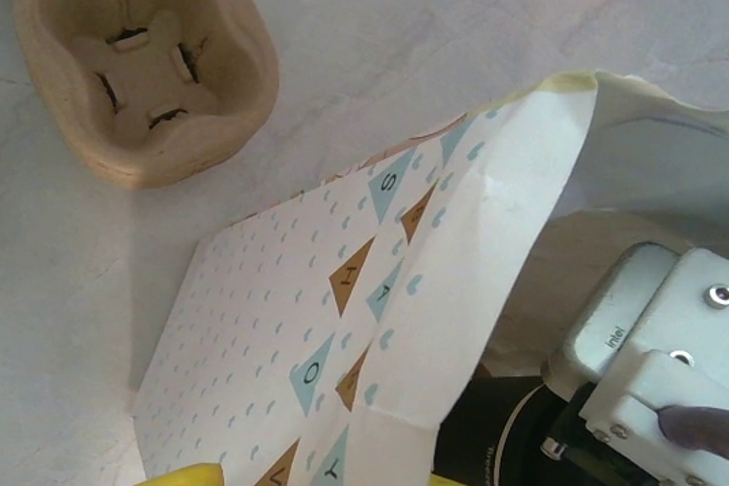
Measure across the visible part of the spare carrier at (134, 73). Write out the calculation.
True size: about 11.0 cm
Edges: (29, 73), (278, 73)
Size in pixels = 278 - 29 = 249 px
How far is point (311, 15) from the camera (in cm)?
34.9
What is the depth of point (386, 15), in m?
0.368
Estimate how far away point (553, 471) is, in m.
0.197
